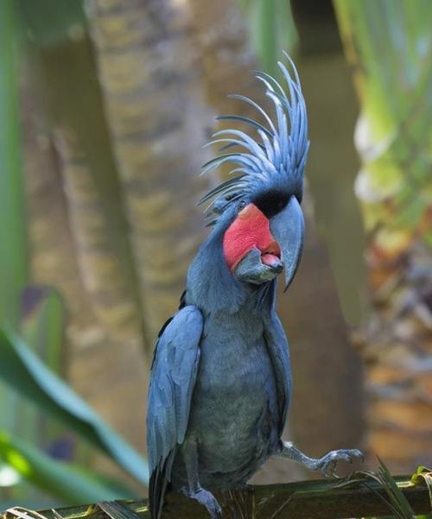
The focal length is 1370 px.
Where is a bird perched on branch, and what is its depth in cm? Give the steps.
Position in the image: (233, 318)
Endpoints: (212, 518), (289, 59)
Size in the image = √((289 − 212)² + (518 − 59)²) = 465 px
Real size ≈ 46.0 cm
Distance = focal length × real size / size in the image = 1370 × 46.0 / 465 = 135.5 cm
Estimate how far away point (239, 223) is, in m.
1.289
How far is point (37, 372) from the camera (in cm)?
173.2
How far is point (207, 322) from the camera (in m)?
1.363
